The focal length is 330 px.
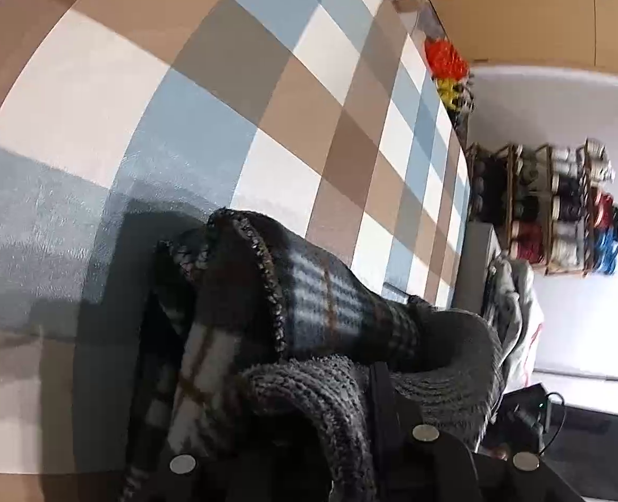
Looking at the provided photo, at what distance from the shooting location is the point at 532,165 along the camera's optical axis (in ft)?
4.27

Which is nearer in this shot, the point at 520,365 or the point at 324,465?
the point at 324,465

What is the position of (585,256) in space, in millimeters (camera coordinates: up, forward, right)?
(24, 1024, 1159)

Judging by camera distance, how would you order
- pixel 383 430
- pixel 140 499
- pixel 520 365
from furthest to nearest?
pixel 520 365 > pixel 383 430 > pixel 140 499

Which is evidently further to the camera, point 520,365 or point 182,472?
point 520,365

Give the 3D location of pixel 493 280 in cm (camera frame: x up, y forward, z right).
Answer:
(-4.4, 49.7, 31.5)

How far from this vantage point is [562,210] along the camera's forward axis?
111.9cm

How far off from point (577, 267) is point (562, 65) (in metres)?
1.62

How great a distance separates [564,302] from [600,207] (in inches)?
19.26

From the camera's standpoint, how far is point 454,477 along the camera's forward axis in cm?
5.4

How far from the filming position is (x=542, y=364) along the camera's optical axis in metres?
1.18

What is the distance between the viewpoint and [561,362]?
1125 mm

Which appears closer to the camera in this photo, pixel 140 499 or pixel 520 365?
pixel 140 499

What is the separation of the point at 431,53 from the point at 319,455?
6.513ft

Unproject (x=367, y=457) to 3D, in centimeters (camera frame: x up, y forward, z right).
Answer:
(-5.2, 7.0, 1.4)

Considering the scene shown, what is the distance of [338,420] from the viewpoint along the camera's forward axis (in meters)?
0.07

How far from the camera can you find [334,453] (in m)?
0.07

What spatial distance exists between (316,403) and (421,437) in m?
0.03

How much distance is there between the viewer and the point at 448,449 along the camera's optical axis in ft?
0.21

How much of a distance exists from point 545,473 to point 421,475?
0.107 ft

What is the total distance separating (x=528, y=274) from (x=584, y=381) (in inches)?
45.65

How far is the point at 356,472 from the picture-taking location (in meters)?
0.07

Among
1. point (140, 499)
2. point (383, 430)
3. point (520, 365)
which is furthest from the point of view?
point (520, 365)
